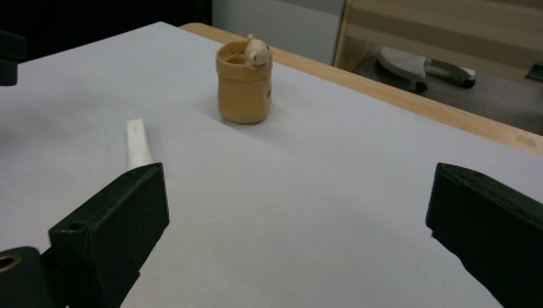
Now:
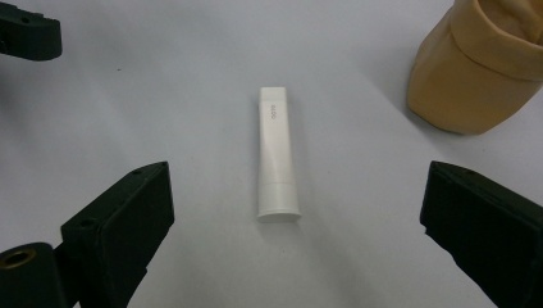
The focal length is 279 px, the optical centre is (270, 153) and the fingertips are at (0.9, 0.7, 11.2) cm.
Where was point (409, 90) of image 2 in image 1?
[220, 109]
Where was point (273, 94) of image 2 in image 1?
[135, 122]
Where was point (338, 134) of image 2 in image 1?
[183, 139]
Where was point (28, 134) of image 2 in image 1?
out of view
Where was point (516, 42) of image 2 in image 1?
[233, 66]
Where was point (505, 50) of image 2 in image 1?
[232, 70]
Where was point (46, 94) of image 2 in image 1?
out of view
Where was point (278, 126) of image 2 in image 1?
[138, 135]
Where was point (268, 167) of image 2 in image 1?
[133, 159]
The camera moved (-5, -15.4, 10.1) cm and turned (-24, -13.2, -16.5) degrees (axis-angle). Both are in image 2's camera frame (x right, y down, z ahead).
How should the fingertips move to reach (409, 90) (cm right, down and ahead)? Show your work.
Same point in image 1: (220, 109)
Lens distortion: small
Without the rotation = (220, 109) rotated by (24, 13.2, 16.5) degrees = (318, -31)
Parallax in y = -31 - 90 = -121 px
Pixels from centre = -31 - 153 = -184 px
Depth = (focal length × move down - pixels from centre × move ahead) / parallax = (279 × (-15.4) - (-184) × 10.1) / (-121) = (-4296.6 - (-1858.4)) / (-121) = -2438.2 / (-121) = 20.2 cm
Right of the camera = (x - centre x) × depth / focal length = (409 - 270) × 20.2 / 279 = 10.1 cm
Down from the camera = (y - centre y) × depth / focal length = (90 - 153) × 20.2 / 279 = -4.6 cm
From the fingertips = (right, down, depth) - fingertips = (10.1, -4.6, 20.2) - (0.9, 0.7, 11.2) = (9.2, -5.3, 9.0) cm
Would closing now pinch that exact spot? no
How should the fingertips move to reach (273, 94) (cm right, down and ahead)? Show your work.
Same point in image 1: (135, 122)
Lens distortion: small
Without the rotation = (135, 122) rotated by (24, 13.2, 16.5) degrees = (225, -35)
Parallax in y = -35 - 94 = -129 px
Pixels from centre = -35 - 153 = -188 px
Depth = (focal length × move down - pixels from centre × move ahead) / parallax = (279 × (-15.4) - (-188) × 10.1) / (-129) = (-4296.6 - (-1898.8)) / (-129) = -2397.8 / (-129) = 18.6 cm
Right of the camera = (x - centre x) × depth / focal length = (273 - 270) × 18.6 / 279 = 0.2 cm
Down from the camera = (y - centre y) × depth / focal length = (94 - 153) × 18.6 / 279 = -3.9 cm
From the fingertips = (right, down, depth) - fingertips = (0.2, -3.9, 18.6) - (0.9, 0.7, 11.2) = (-0.7, -4.6, 7.4) cm
Would closing now pinch that exact spot? no
